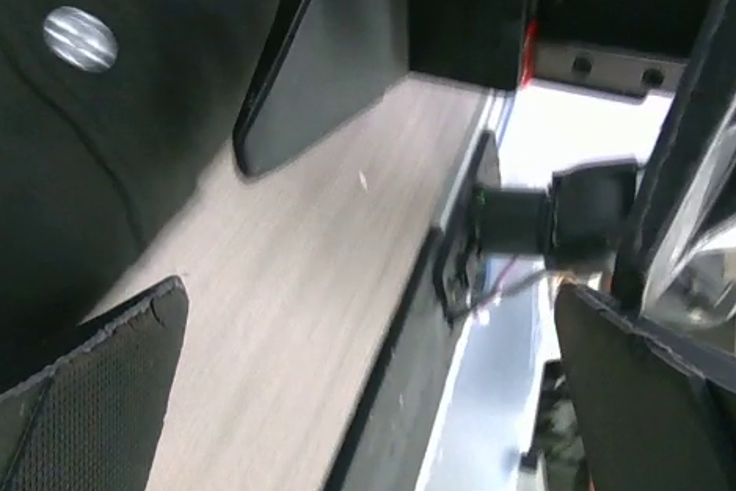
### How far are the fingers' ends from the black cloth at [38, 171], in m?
0.092

